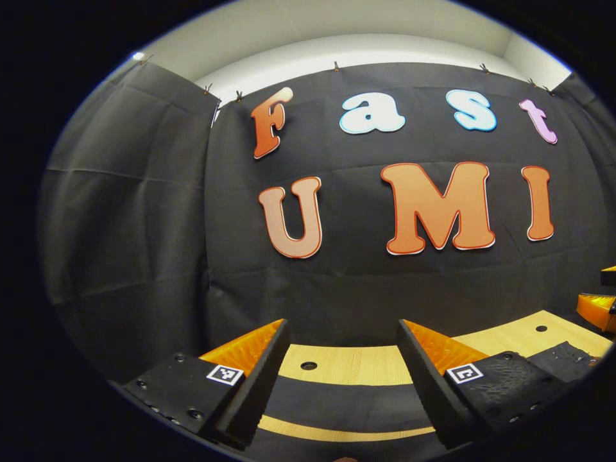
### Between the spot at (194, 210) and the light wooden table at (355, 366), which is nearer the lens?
The light wooden table at (355, 366).

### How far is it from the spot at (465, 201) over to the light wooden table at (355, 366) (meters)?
0.686 meters.

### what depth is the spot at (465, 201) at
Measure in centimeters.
46.7 centimeters.

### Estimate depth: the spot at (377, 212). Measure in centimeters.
58.8 centimeters.

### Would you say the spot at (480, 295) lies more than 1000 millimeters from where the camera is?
Nope.

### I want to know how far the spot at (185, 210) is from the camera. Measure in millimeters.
783 millimeters.

